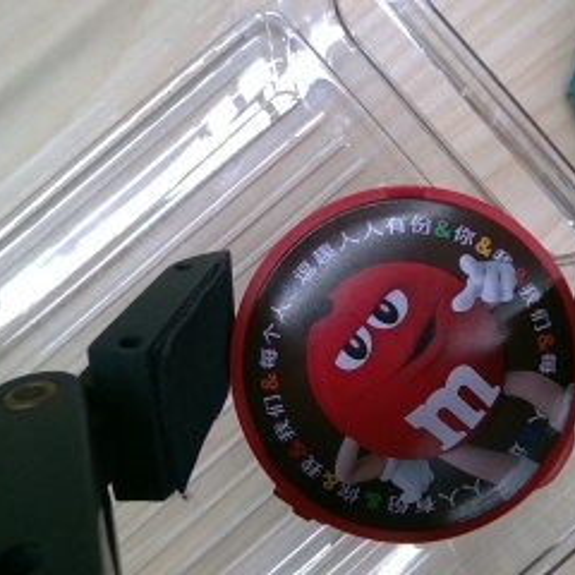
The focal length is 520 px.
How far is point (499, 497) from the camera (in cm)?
8.2
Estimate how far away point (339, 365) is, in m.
0.08
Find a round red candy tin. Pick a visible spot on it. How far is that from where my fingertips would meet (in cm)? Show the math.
Where the fingertips would meet: at (415, 296), depth ~ 11.2 cm
Round red candy tin: at (408, 341), depth ~ 8.1 cm
Forward = object depth - fingertip depth = 8.1 - 11.2 = -3.1 cm
Right of the fingertips ~ -0.4 cm
Down from the fingertips ~ 0.6 cm
Total distance = sqrt(forward**2 + right**2 + down**2) = sqrt((-3.1)**2 + (-0.4)**2 + 0.6**2) = 3.2 cm
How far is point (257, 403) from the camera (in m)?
0.08
